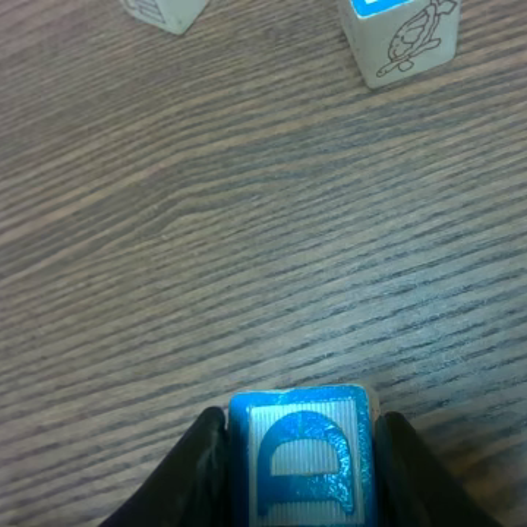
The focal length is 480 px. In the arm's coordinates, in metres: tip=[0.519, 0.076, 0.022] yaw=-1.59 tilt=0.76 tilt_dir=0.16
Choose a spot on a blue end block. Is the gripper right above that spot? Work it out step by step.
Blue end block: pixel (297, 429)
Going straight down, the gripper lands at: (316, 435)
Offset right in the image: about -0.001 m
Offset up in the image: about 0.001 m
Image right, in the arm's axes = (cos(yaw), sin(yaw)) = (cos(-1.59), sin(-1.59)) = (-0.019, -1.000)
Image up, in the arm's axes = (-sin(yaw), cos(yaw)) = (1.000, -0.019)
Move = offset right * image right + offset up * image up = -0.001 * (-0.019, -1.000) + 0.001 * (1.000, -0.019) = (0.001, 0.001) m
Goal = tip + move = (0.519, 0.076) + (0.001, 0.001) = (0.520, 0.077) m
Length of the move = sqrt(0.001^2 + 0.001^2) = 0.001 m
Lined up (within 0.02 m)? 0.001 < 0.02, so yes
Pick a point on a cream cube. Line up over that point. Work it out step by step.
Cream cube: pixel (401, 31)
Going straight down, the gripper lands at: (316, 435)
Offset right in the image: about 0.022 m
Offset up in the image: about 0.109 m
Image right, in the arm's axes = (cos(yaw), sin(yaw)) = (cos(-1.59), sin(-1.59)) = (-0.019, -1.000)
Image up, in the arm's axes = (-sin(yaw), cos(yaw)) = (1.000, -0.019)
Move = offset right * image right + offset up * image up = 0.022 * (-0.019, -1.000) + 0.109 * (1.000, -0.019) = (0.109, -0.024) m
Goal = tip + move = (0.519, 0.076) + (0.109, -0.024) = (0.628, 0.052) m
Length of the move = sqrt(0.109^2 + (-0.024)^2) = 0.112 m
Already lined up (within 0.02 m)? 0.112 >= 0.02, so no
